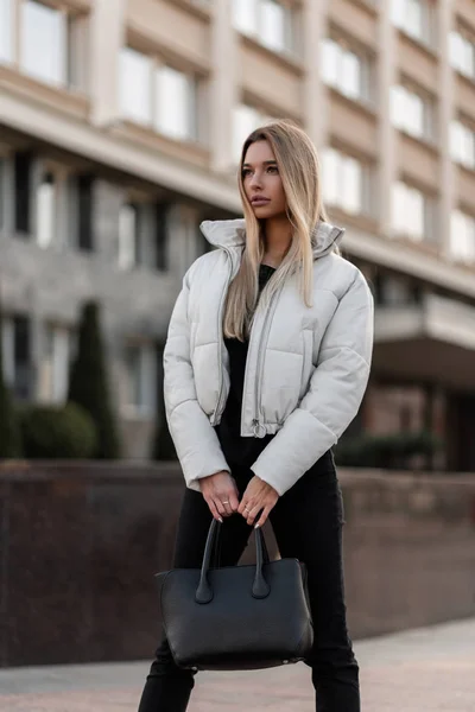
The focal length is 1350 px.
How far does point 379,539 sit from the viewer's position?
9680 mm

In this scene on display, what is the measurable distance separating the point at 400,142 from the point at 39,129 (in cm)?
1413

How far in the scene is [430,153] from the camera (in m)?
34.4

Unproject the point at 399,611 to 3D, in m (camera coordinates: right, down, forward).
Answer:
(1.19, 1.87, 9.90)

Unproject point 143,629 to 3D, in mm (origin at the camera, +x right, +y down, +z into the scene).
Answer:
(-522, 1513, 7469)

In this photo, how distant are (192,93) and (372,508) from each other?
17.0m

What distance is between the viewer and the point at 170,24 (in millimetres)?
24188

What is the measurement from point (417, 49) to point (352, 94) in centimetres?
376

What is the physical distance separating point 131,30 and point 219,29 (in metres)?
2.80

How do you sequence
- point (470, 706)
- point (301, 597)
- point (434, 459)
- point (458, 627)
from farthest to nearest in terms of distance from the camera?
1. point (434, 459)
2. point (458, 627)
3. point (470, 706)
4. point (301, 597)

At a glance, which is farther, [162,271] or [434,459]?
[434,459]

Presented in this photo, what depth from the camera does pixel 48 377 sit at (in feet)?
68.4

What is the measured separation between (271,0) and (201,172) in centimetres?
517

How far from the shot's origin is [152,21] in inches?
931

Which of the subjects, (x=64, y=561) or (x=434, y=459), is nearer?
(x=64, y=561)

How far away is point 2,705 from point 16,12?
1662 centimetres

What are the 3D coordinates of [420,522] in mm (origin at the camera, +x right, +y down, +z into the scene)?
(1438, 1308, 10594)

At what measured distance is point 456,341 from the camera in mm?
28312

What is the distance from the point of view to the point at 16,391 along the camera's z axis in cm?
2023

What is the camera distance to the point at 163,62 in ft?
80.0

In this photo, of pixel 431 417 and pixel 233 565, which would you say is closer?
pixel 233 565

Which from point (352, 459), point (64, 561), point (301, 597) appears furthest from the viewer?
point (352, 459)

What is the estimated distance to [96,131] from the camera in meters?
22.2
